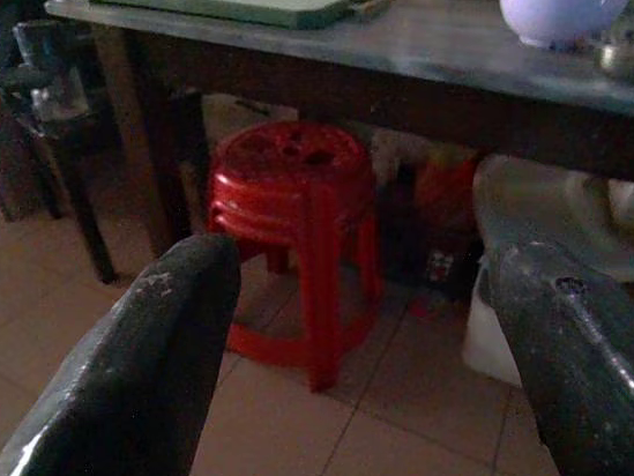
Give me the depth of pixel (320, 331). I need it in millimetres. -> 882 mm
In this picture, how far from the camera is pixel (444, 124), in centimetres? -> 51.8 cm
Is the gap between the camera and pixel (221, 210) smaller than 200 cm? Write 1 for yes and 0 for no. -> 1
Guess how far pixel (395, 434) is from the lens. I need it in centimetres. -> 90.3 cm
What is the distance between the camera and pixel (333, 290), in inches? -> 33.3 in
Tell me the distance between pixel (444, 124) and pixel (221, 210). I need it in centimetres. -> 44.0 cm
